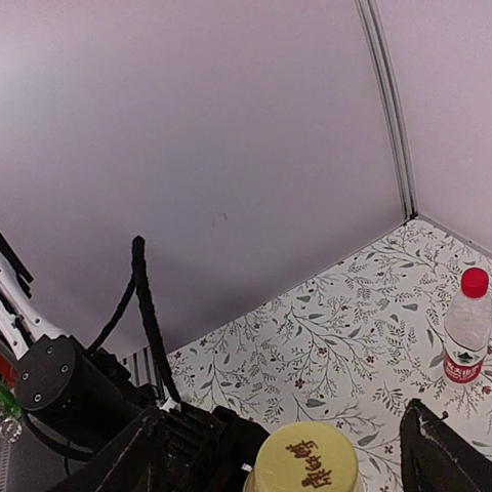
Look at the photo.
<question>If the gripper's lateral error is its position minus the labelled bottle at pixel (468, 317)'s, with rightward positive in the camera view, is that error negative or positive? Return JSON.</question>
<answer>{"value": "negative"}</answer>
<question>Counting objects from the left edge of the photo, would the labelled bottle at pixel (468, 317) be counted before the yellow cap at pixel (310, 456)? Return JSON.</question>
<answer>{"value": "no"}</answer>
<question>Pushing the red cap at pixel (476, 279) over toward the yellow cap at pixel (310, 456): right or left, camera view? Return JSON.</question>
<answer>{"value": "left"}</answer>
